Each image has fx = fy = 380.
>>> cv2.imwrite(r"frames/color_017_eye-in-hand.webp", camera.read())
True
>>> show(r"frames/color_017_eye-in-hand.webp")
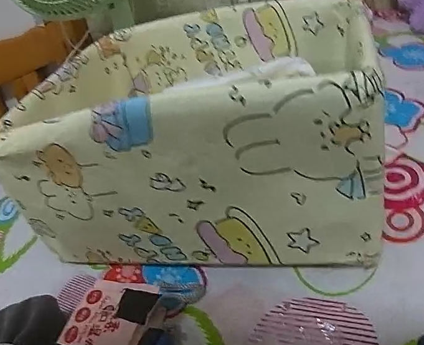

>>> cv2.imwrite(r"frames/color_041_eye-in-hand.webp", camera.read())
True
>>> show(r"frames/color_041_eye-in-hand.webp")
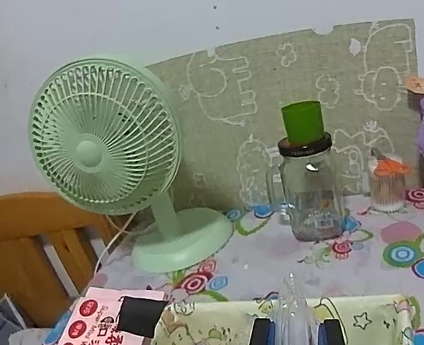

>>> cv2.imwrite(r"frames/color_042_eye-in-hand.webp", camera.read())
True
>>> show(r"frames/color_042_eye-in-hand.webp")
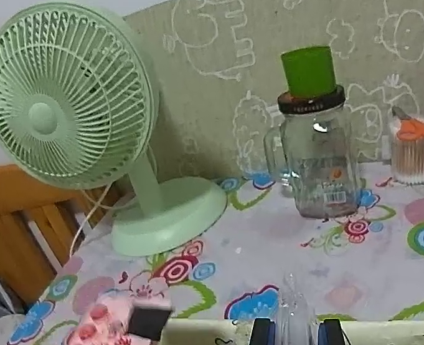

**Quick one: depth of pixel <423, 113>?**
About 463 millimeters.

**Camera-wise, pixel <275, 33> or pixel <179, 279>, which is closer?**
The nearer one is pixel <179, 279>.

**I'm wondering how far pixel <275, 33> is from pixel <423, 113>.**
Roughly 229 millimeters.

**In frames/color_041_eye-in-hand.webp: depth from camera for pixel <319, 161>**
480 millimeters or so.

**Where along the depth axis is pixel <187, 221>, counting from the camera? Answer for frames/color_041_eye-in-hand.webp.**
Its depth is about 646 millimeters.

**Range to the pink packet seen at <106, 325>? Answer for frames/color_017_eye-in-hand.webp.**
Around 147 millimeters.

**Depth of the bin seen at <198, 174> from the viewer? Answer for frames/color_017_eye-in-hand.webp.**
Its depth is about 154 millimeters.

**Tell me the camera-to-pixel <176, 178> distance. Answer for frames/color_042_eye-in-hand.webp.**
I'd estimate 600 millimeters.

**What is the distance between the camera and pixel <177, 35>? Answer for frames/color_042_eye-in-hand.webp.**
531 millimeters from the camera.

